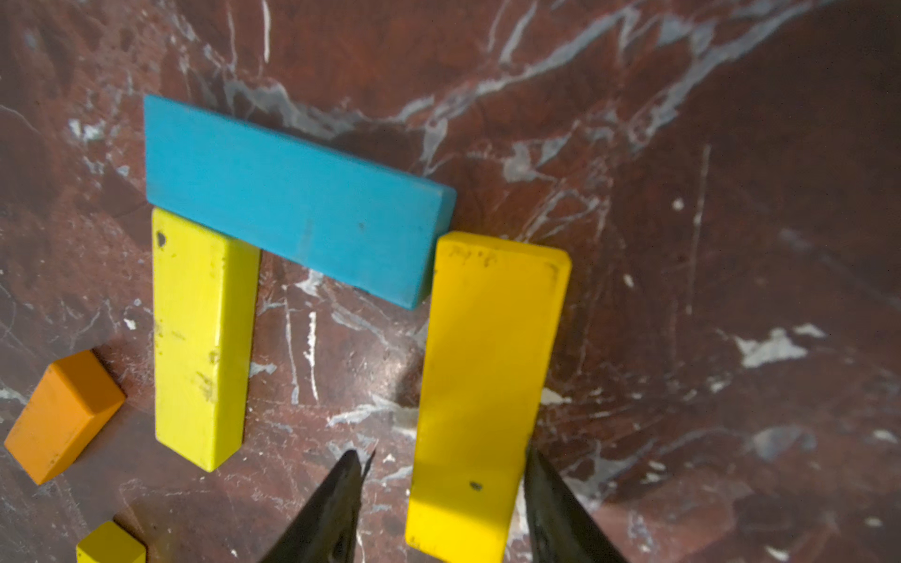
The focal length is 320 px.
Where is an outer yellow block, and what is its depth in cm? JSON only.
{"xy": [499, 288], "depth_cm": 7.2}
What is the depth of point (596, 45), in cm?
6.9
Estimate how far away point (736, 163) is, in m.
0.067
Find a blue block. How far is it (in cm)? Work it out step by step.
Position in the image: (352, 217)
Edge pixels: (268, 250), (303, 141)
Span in pixels = √((303 - 268)² + (250 - 141)²) = 114 px
True span ≈ 2.9 cm
Depth = focal length · true span / span in pixels = 320 · 2.9 / 114 = 8.1 cm
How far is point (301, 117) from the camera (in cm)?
9.2
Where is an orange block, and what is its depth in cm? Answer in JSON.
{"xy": [76, 397], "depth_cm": 13.8}
